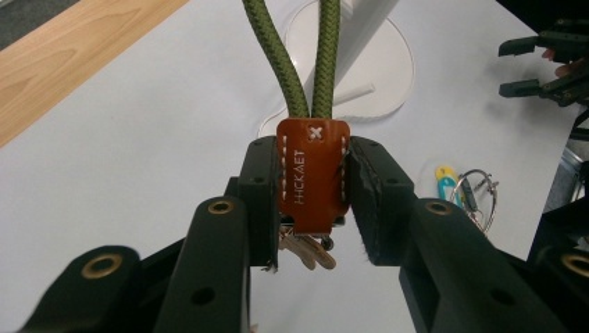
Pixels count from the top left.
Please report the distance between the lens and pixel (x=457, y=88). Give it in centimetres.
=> The depth of pixel (x=457, y=88) is 40.9 cm.
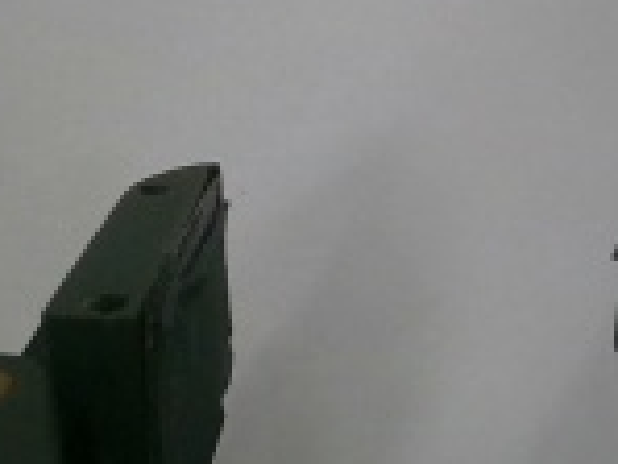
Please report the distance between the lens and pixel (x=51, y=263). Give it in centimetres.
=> The depth of pixel (x=51, y=263) is 14.2 cm.
